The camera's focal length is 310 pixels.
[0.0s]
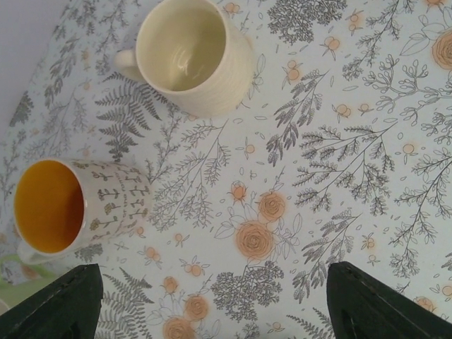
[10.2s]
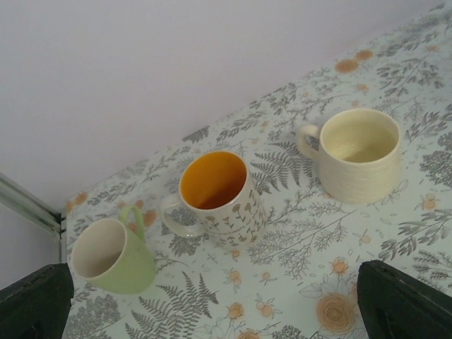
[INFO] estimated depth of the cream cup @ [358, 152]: 44.9 centimetres
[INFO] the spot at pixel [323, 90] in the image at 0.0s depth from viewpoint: 31.4 centimetres
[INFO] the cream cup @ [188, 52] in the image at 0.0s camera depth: 33.9 centimetres
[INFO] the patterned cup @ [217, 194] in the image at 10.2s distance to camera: 42.1 centimetres
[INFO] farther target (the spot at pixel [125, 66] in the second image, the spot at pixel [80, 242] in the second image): The spot at pixel [125, 66] in the second image
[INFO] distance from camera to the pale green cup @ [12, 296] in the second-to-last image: 30.8 centimetres
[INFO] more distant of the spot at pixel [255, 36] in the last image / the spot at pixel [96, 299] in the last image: The spot at pixel [255, 36] in the last image
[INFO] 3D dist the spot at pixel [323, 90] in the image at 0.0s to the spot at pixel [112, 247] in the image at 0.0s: 30.9 centimetres
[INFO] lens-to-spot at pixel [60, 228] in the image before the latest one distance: 30.1 centimetres
